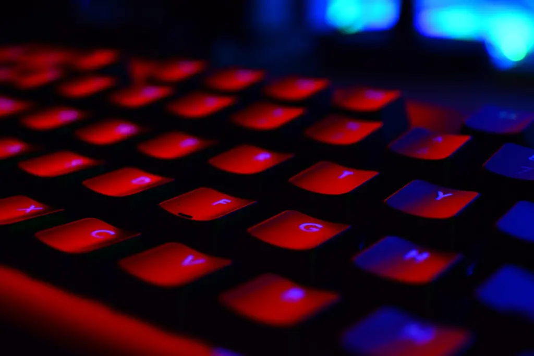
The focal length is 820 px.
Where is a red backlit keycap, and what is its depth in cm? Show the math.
Location: (277, 301)
Endpoints: (219, 298), (335, 303)
Apparent span = √((335 - 219)² + (303 - 298)²) = 116 px
Actual span ≈ 1.7 cm
Depth = focal length · actual span / apparent span = 820 · 1.7 / 116 = 12.0 cm
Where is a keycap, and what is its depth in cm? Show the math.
Location: (296, 244)
Endpoints: (240, 244), (349, 244)
Apparent span = 349 - 240 = 109 px
Actual span ≈ 1.8 cm
Depth = focal length · actual span / apparent span = 820 · 1.8 / 109 = 13.5 cm
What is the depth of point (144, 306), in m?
0.126
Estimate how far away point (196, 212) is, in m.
0.143
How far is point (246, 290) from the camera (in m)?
0.123
